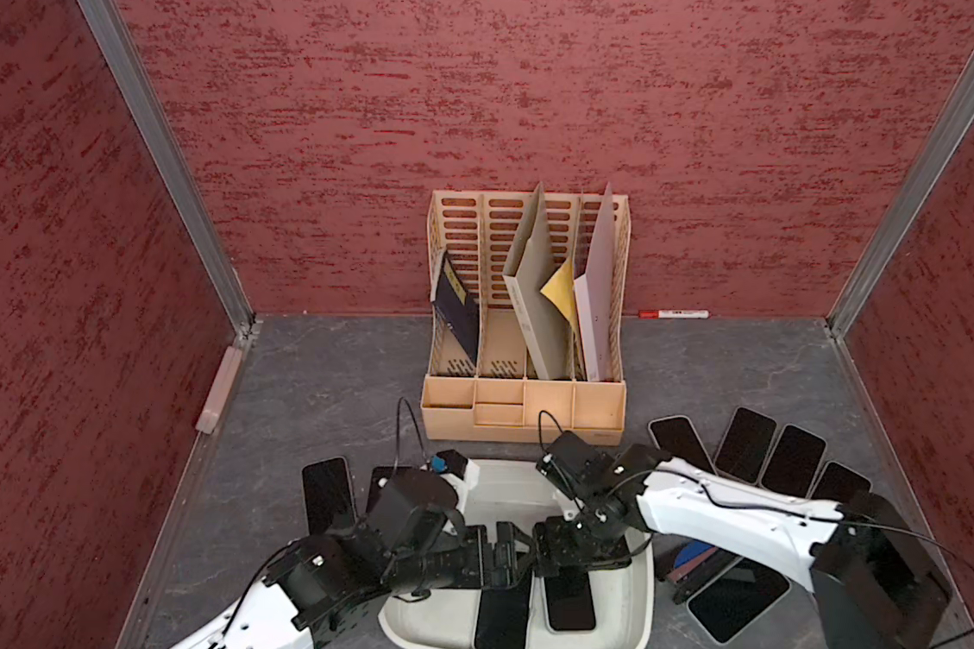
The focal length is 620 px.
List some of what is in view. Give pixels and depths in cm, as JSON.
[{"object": "black phone", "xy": [329, 482], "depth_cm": 99.7}, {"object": "grey cardboard folder", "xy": [551, 331], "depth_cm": 102.9}, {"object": "beige plastic file organizer", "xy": [529, 294], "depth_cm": 91.6}, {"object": "pink grey folder", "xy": [594, 335], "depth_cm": 95.9}, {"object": "dark blue booklet", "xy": [455, 302], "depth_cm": 113.8}]
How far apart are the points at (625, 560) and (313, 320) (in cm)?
77.3
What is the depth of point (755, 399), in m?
1.122
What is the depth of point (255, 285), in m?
1.219
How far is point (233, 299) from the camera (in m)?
1.217
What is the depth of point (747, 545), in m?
0.542
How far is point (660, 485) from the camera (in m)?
0.606
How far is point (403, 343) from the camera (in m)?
1.196
